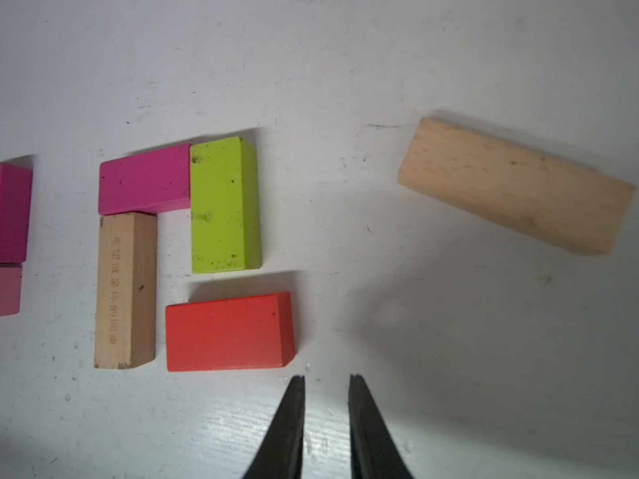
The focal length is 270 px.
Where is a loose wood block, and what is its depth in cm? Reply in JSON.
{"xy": [515, 187], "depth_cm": 10.1}
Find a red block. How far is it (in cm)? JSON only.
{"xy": [229, 331], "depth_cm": 12.2}
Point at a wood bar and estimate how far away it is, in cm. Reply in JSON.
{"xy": [125, 290], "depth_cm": 13.9}
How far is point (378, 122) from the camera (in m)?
0.13
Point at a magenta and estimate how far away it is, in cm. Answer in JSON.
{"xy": [144, 180], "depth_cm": 14.2}
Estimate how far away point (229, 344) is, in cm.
12.2
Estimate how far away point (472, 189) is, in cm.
10.4
